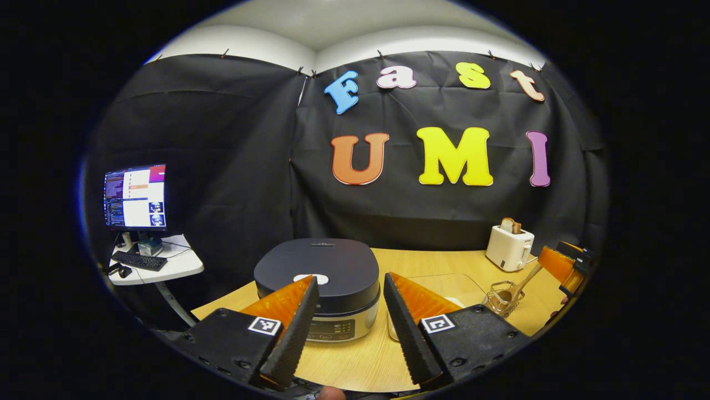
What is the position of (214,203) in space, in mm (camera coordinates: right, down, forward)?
(-701, 8, 685)

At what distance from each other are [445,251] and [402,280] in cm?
70.1

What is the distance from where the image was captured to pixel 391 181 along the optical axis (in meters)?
0.760

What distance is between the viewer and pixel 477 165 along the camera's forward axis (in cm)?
56.9

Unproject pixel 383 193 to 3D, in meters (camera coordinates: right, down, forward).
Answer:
(0.129, -0.043, 0.773)

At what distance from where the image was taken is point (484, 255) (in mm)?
562

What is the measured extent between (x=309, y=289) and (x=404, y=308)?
7.2cm

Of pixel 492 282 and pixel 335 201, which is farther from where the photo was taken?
pixel 335 201

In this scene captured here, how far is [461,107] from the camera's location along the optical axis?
0.560 meters

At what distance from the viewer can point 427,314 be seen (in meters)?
0.072

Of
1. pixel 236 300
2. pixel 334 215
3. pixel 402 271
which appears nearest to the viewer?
pixel 236 300

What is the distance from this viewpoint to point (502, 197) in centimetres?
52.8

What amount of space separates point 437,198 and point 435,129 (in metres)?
0.336

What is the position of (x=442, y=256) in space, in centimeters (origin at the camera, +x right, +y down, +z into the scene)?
(36.9, 26.0, 63.8)

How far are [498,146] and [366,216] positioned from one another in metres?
0.696

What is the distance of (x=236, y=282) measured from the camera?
74.2 cm

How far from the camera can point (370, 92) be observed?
77.9 centimetres

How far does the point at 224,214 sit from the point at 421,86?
4.001 ft

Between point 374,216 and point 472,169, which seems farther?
point 374,216

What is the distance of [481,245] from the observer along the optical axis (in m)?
0.611

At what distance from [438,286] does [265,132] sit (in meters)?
1.127

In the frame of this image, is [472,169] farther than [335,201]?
No

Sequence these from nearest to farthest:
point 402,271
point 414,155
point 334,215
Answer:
point 402,271, point 414,155, point 334,215
